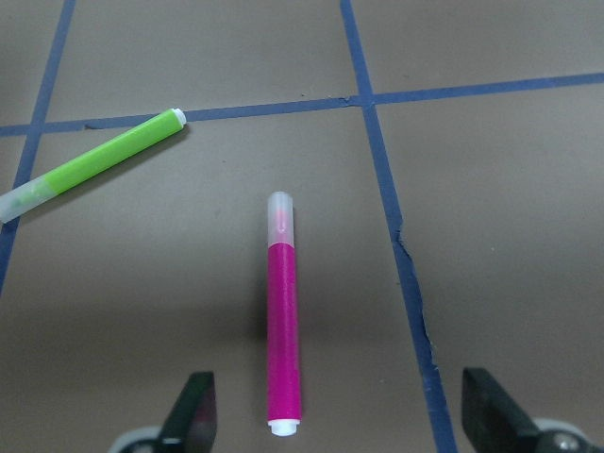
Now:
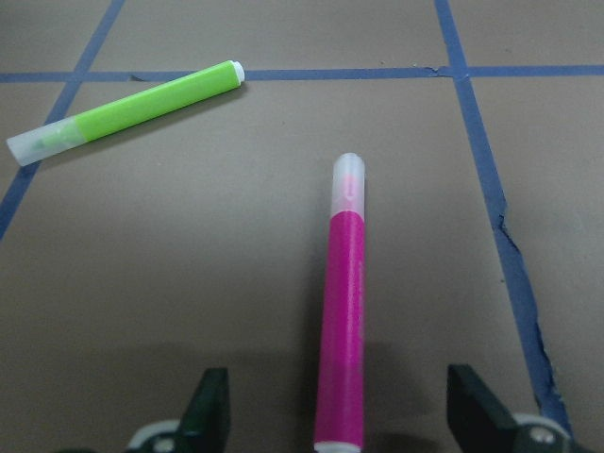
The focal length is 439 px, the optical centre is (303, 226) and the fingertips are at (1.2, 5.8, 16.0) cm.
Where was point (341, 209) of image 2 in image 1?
[275, 242]
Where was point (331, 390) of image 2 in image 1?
[276, 382]
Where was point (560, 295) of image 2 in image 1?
[439, 291]
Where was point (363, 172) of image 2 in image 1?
[291, 205]
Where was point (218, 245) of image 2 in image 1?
[181, 277]
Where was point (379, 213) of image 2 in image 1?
[305, 236]
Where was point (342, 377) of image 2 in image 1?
[283, 372]
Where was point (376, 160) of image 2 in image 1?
[301, 190]
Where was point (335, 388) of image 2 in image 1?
[279, 381]
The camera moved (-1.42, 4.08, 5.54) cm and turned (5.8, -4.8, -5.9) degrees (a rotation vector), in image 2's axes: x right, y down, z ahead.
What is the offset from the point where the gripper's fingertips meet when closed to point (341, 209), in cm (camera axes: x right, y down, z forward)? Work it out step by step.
Match in image 1: (275, 242)
Lens distortion: small
Without the rotation = (275, 242) rotated by (-5.8, 4.8, 5.9) degrees = (308, 286)
Parallax in y = 286 - 209 = 77 px
Pixels from centre = 286 - 226 = 60 px
Depth = (focal length × move down - pixels from centre × move ahead) / parallax = (439 × 4.08 - 60 × 5.54) / 77 = (1791.12 - 332.4) / 77 = 1458.72 / 77 = 18.9 cm
Right of the camera = (x - centre x) × depth / focal length = (341 - 303) × 18.9 / 439 = 1.6 cm
Down from the camera = (y - centre y) × depth / focal length = (209 - 226) × 18.9 / 439 = -0.7 cm
Offset = (right, down, depth) - fingertips = (1.6, -0.7, 18.9) - (1.2, 5.8, 16.0) = (0.4, -6.5, 2.9) cm
Between the fingers? no
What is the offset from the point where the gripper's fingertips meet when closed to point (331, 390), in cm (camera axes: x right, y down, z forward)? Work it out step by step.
Match in image 1: (276, 382)
Lens distortion: small
Without the rotation = (276, 382) rotated by (-5.8, 4.8, 5.9) degrees = (294, 432)
Parallax in y = 432 - 390 = 42 px
Pixels from centre = 432 - 226 = 206 px
Depth = (focal length × move down - pixels from centre × move ahead) / parallax = (439 × 4.08 - 206 × 5.54) / 42 = (1791.12 - 1141.24) / 42 = 649.88 / 42 = 15.5 cm
Right of the camera = (x - centre x) × depth / focal length = (331 - 303) × 15.5 / 439 = 1.0 cm
Down from the camera = (y - centre y) × depth / focal length = (390 - 226) × 15.5 / 439 = 5.8 cm
Offset = (right, down, depth) - fingertips = (1.0, 5.8, 15.5) - (1.2, 5.8, 16.0) = (-0.2, 0.0, -0.5) cm
Between the fingers? yes
